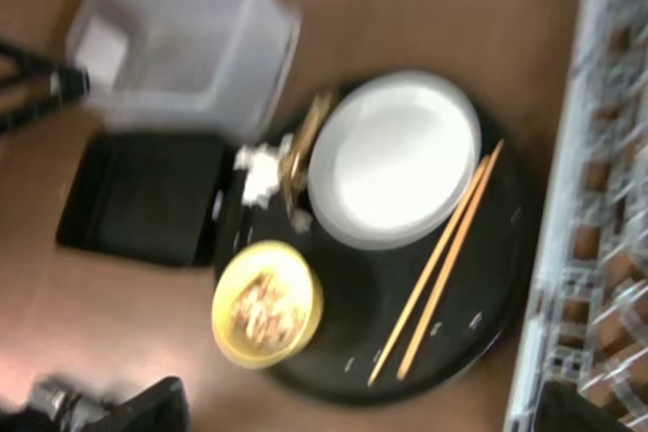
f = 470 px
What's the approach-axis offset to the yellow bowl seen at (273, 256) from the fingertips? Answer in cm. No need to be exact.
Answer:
Still 37 cm.
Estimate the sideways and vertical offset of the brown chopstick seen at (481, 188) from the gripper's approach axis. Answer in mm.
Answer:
It's 122 mm right and 81 mm down.
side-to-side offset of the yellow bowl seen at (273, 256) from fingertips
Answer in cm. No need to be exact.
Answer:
Probably 9 cm left.
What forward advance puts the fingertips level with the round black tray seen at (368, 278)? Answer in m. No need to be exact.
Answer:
The round black tray seen at (368, 278): 0.35 m.
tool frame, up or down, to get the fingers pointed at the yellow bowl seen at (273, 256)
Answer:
Go down.
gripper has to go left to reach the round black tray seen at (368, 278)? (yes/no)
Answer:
no
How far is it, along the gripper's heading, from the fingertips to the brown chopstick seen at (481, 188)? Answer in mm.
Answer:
It's 363 mm.
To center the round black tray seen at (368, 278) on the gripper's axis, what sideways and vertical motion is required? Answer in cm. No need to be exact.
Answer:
Move 1 cm right and 18 cm down.
